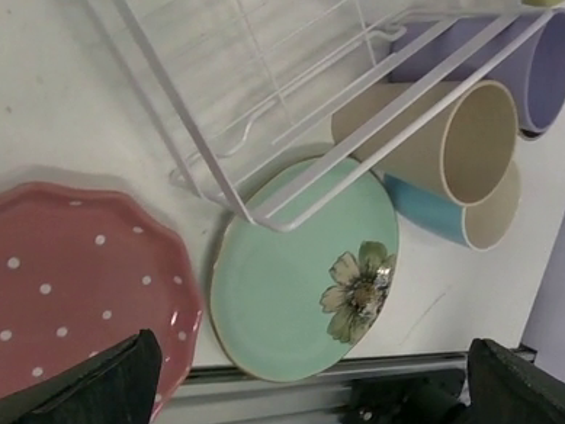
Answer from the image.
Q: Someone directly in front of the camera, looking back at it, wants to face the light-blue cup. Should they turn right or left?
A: left
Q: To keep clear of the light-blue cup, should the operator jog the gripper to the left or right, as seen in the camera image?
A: left
